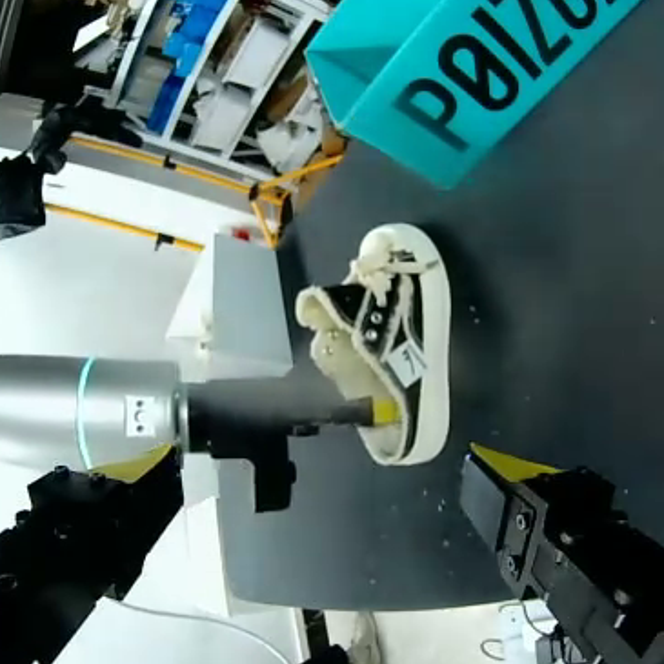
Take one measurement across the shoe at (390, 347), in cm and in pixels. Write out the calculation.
Actual size ≈ 21.3 cm
Edges: (358, 258), (432, 459)
Size in the image = √((432 - 358)² + (459 - 258)²) = 214 px
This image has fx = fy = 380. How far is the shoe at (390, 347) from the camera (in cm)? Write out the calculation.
Depth = focal length · actual size / size in the image = 380 · 21.3 / 214 = 37.8 cm
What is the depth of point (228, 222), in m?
2.484
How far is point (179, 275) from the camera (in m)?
2.184
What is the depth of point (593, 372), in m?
0.235
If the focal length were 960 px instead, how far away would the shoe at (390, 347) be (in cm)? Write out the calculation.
Depth = focal length · actual size / size in the image = 960 · 21.3 / 214 = 95.6 cm
